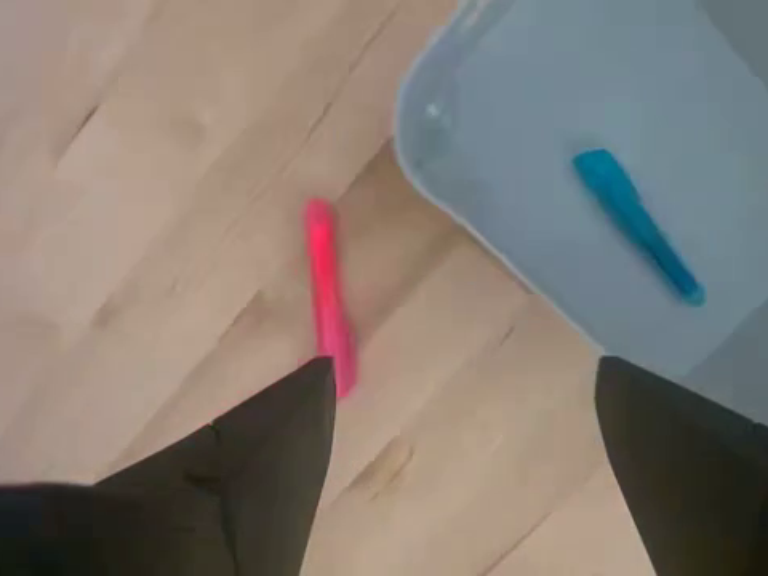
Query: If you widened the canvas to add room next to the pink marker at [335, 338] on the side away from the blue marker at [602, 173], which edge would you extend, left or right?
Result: Left
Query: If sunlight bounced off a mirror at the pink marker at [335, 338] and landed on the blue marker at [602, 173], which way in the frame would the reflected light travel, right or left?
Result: Right
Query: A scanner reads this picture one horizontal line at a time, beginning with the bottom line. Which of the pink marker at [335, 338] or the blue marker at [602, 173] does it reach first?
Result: The pink marker
